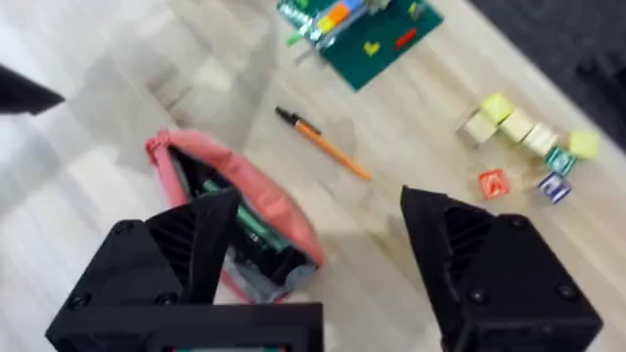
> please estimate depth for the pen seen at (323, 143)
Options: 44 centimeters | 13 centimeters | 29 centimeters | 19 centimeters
44 centimeters
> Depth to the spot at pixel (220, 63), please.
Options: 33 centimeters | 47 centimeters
47 centimeters
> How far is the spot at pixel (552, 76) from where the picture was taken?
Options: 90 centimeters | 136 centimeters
136 centimeters
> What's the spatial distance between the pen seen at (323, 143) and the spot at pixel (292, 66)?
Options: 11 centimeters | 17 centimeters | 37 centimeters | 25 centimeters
11 centimeters
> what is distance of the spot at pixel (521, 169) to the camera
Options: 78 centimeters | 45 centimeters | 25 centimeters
45 centimeters
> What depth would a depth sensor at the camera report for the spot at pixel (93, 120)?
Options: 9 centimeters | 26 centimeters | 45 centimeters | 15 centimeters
45 centimeters
